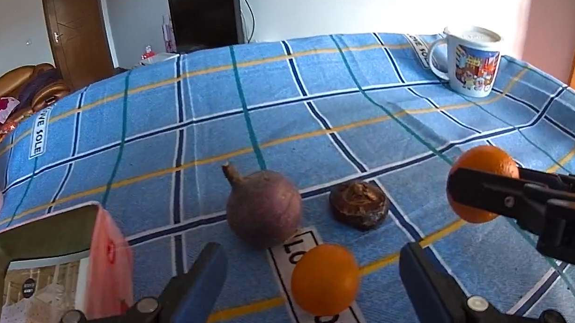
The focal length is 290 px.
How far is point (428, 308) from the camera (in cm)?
8.0
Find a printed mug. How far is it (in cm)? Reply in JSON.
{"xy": [473, 54], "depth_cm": 33.3}
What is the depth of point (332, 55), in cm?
39.0
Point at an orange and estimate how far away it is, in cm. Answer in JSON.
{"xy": [324, 282], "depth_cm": 13.0}
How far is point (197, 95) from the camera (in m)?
0.33
